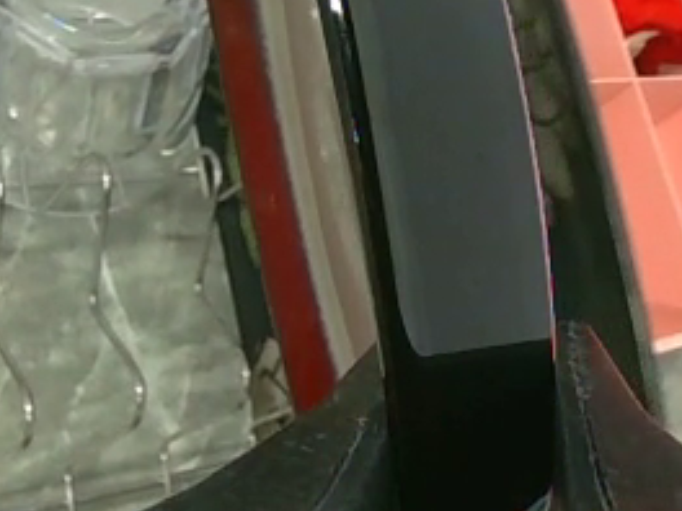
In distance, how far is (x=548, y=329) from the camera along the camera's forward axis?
0.115m

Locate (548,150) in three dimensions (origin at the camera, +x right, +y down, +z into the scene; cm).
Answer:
(4.5, -2.2, 21.4)

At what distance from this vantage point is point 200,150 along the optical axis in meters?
0.401

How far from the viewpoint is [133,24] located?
299mm

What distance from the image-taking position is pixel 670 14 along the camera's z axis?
1.476 ft

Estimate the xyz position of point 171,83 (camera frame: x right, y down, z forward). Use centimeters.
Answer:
(-5.0, -5.2, 31.9)

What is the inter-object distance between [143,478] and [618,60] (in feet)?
0.841

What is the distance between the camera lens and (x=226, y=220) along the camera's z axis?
0.414 meters

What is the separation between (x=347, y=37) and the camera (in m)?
0.104

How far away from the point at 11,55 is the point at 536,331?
21.6 cm

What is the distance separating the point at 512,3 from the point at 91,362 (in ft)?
0.723

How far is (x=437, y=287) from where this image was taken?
10.8 cm

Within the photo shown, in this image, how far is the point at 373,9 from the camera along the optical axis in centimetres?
10.5

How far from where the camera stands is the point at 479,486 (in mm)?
114

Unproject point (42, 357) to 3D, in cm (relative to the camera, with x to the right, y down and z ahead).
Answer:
(-10.1, 3.5, 37.6)
